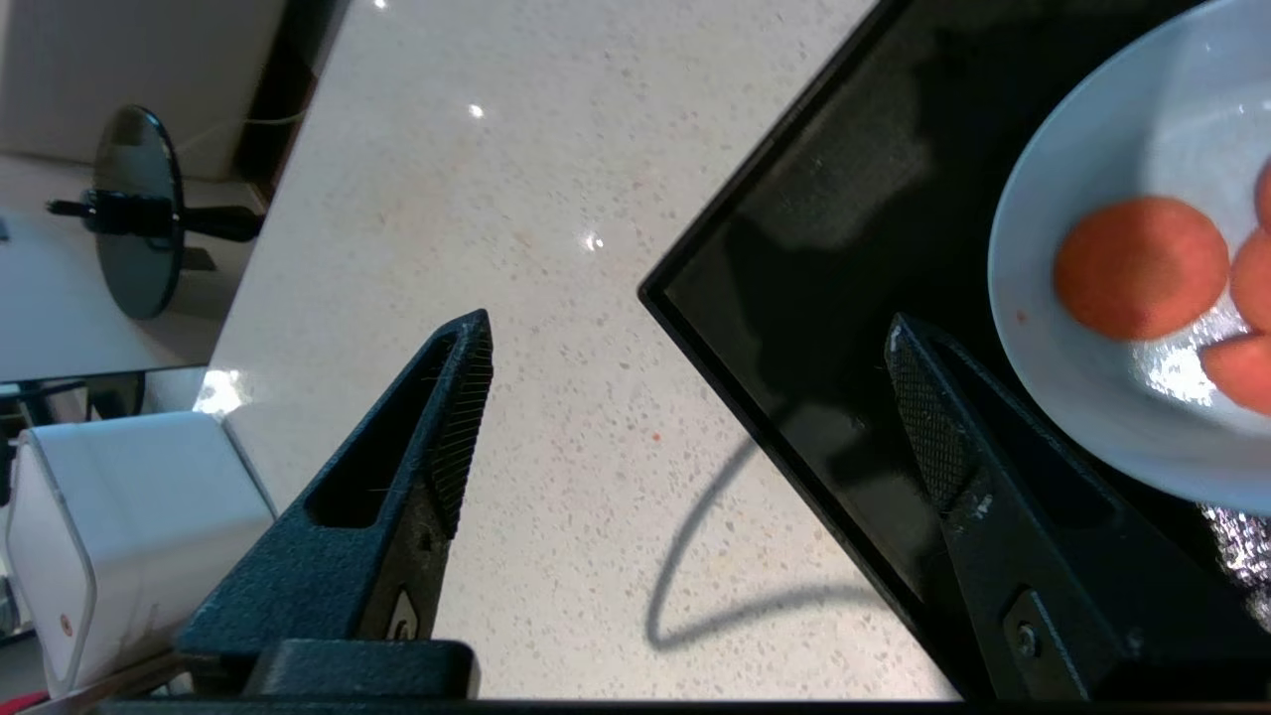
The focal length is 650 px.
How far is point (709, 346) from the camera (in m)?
0.285
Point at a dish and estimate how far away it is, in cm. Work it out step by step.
Location: (1043, 377)
Opposite edges: (1129, 46), (1129, 475)
Apparent span = 475 - 46 = 429 px
Physical span ~ 10.9 cm
Depth = focal length * physical span / apparent span = 650 * 10.9 / 429 = 16.5 cm
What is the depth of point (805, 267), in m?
0.259
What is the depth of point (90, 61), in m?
1.526
